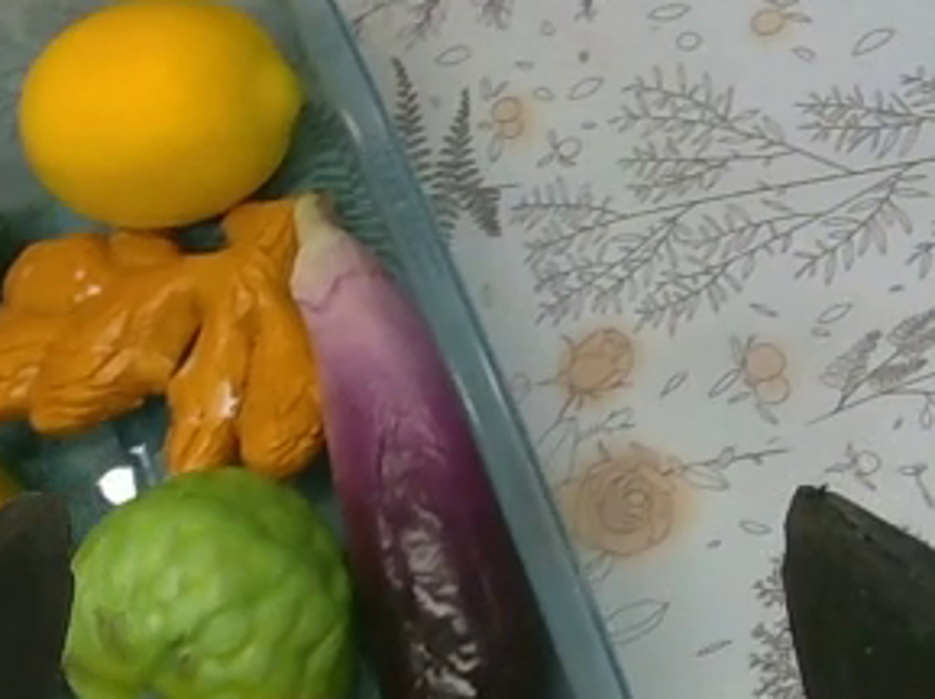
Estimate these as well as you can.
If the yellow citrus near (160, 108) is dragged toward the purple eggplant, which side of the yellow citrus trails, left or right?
left
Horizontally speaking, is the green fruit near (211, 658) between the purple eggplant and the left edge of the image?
yes
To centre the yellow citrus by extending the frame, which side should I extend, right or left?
left
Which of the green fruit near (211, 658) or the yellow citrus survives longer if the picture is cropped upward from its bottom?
the yellow citrus
